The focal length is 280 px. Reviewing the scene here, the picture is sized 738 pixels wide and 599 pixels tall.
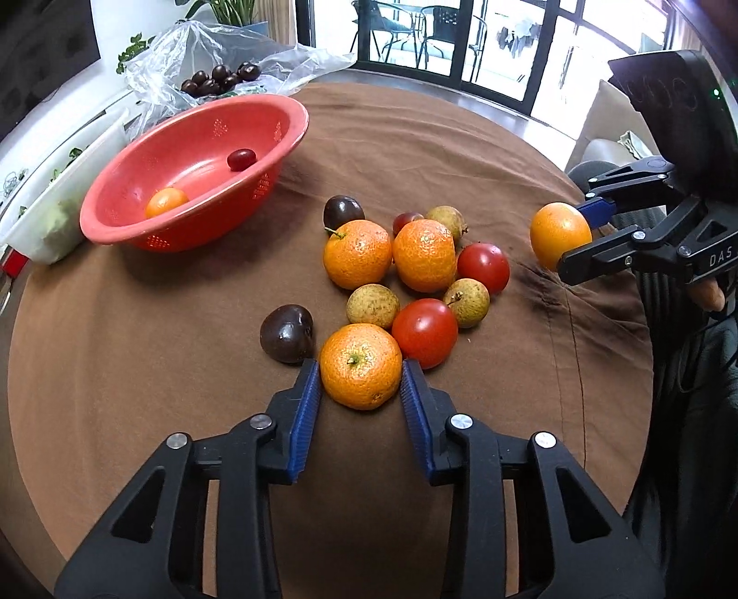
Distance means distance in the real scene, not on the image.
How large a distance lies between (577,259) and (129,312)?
27.1cm

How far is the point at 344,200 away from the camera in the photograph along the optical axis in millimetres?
169

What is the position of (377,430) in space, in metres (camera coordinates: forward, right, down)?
(0.123, 0.008, 0.063)

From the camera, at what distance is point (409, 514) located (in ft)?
0.33

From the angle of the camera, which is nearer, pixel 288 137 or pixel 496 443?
pixel 496 443

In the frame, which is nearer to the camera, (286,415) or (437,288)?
(286,415)

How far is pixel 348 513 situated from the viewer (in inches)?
3.97

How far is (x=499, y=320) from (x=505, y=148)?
0.780 ft

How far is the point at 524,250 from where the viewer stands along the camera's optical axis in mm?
183

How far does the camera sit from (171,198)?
0.554 ft

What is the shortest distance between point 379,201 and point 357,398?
147 millimetres

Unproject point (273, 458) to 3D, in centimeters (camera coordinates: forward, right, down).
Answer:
(6.3, -2.3, 4.2)

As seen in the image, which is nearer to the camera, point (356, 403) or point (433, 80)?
point (356, 403)

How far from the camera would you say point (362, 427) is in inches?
4.86

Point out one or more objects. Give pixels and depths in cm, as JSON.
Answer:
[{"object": "red perforated plastic bowl", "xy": [193, 138], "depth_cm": 21.9}, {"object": "dimpled mandarin", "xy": [361, 366], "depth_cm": 11.1}, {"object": "red tomato", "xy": [425, 332], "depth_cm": 12.2}, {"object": "brown tablecloth", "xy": [461, 138], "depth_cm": 27.3}]

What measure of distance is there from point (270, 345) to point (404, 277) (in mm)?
75

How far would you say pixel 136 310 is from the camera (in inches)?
5.96

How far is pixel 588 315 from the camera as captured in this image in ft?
0.51
